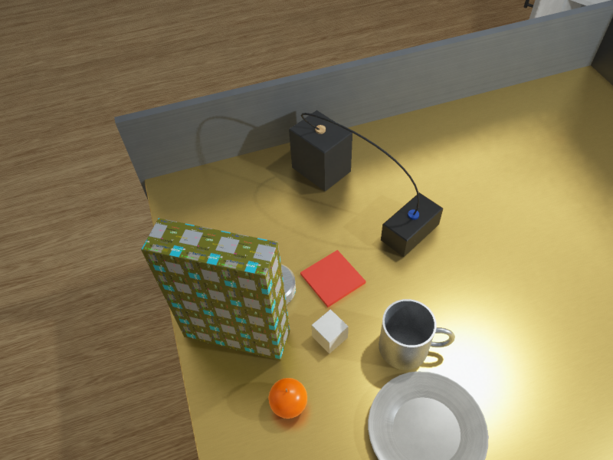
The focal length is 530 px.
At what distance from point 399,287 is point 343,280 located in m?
0.108

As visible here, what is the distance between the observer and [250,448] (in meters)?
0.853

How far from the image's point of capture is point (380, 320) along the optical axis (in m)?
0.980

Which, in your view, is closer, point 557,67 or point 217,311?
point 217,311

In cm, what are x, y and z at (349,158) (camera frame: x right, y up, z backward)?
(9.3, 15.6, -116.4)

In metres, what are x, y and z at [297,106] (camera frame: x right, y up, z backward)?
(-0.020, 0.277, -1.195)

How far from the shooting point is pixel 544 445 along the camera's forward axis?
0.839 meters

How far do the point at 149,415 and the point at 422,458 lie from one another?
97.3 centimetres

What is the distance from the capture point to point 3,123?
234.6 centimetres

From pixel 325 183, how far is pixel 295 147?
0.101m

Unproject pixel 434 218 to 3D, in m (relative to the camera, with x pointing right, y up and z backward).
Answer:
(0.255, 0.024, -1.060)

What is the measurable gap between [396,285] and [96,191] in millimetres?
1475

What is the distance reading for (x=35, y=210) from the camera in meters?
2.036

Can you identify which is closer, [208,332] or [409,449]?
[409,449]

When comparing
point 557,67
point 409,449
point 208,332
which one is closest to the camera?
point 409,449

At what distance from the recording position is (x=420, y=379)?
35.31 inches

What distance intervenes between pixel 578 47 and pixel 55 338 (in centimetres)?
172.7

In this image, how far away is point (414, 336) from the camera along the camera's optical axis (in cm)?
95.4

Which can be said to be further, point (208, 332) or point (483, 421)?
point (208, 332)

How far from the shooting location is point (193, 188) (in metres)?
1.196

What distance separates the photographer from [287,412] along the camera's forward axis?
842 millimetres

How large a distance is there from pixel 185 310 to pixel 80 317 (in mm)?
1038

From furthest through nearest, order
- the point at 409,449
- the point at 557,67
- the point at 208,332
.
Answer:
the point at 557,67
the point at 208,332
the point at 409,449
